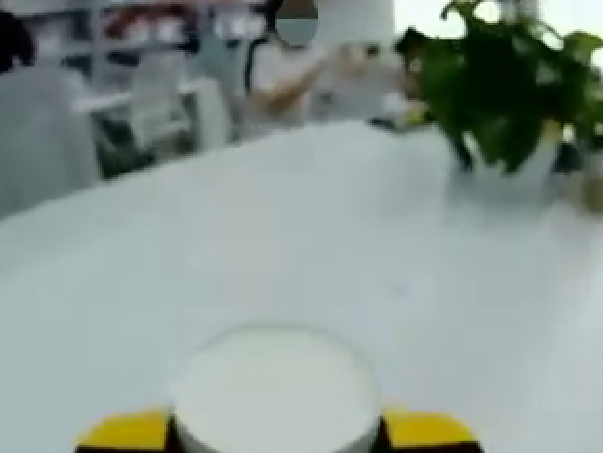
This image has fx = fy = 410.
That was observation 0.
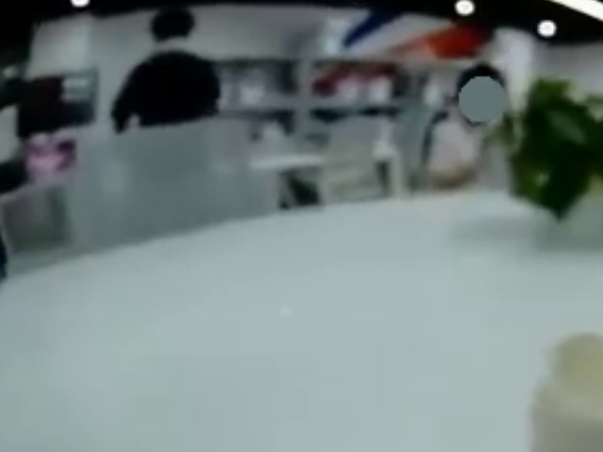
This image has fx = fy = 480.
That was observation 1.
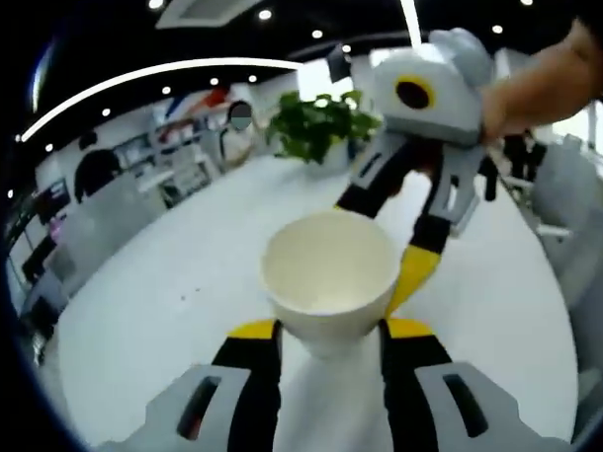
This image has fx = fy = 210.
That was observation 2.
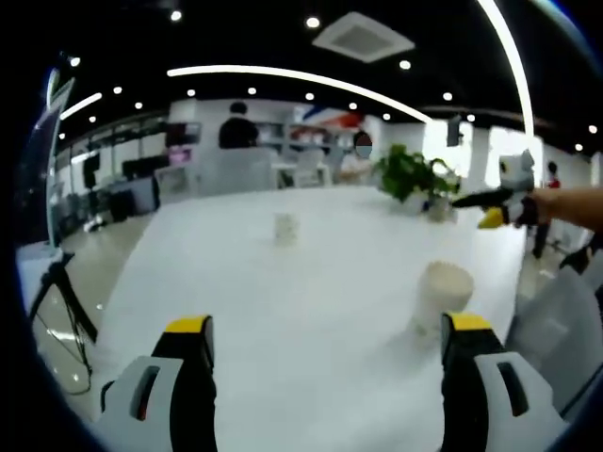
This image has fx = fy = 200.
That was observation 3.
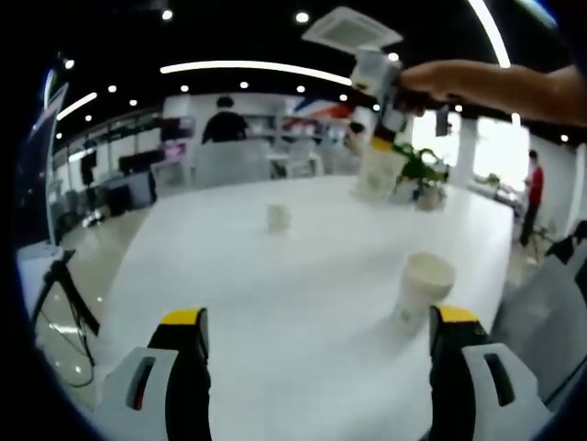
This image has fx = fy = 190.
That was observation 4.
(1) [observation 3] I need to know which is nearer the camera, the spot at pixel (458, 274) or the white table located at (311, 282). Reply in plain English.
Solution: The spot at pixel (458, 274) is closer to the camera.
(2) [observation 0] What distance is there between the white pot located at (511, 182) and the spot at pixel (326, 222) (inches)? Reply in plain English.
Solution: Roughly 12.5 inches in a straight line.
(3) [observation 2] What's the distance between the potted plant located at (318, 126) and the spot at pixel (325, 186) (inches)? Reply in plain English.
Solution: Somewhere around 7.0 inches.
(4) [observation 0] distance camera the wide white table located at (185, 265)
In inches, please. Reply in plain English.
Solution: Somewhere near 17.3 inches.
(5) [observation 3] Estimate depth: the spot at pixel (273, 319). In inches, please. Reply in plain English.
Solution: 10.6 inches, roughly.
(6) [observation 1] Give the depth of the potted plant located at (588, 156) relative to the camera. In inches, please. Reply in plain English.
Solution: It's roughly 26.6 inches from the lens.
